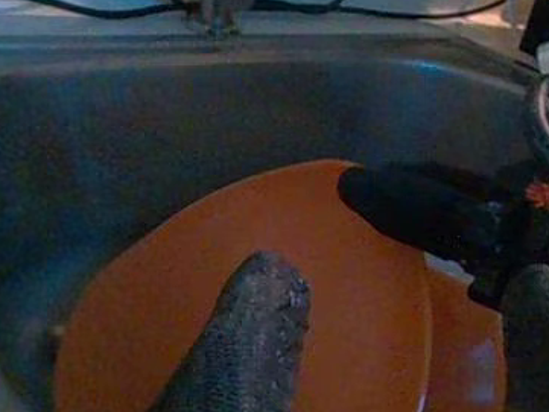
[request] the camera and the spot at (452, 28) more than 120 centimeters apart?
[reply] No
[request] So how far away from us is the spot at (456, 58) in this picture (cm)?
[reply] Roughly 58.4 centimeters
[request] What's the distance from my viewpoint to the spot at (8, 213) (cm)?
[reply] Roughly 40.1 centimeters
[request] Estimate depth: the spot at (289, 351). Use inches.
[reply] Roughly 3.3 inches
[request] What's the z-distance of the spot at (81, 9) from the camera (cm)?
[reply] Roughly 48.7 centimeters
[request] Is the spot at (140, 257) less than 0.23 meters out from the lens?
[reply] No
